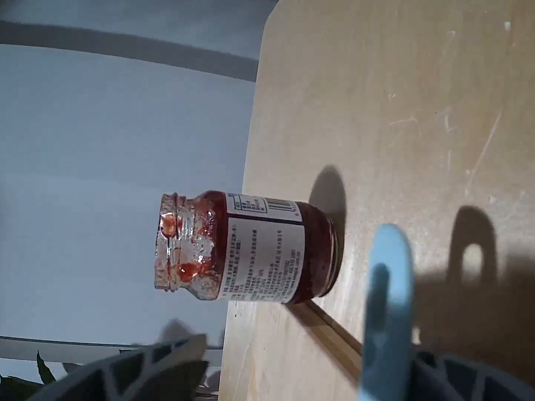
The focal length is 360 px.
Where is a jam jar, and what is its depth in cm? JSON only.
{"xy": [222, 245], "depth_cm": 16.6}
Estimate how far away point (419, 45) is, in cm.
13.8
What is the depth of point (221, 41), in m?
1.61
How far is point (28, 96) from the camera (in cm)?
126.4
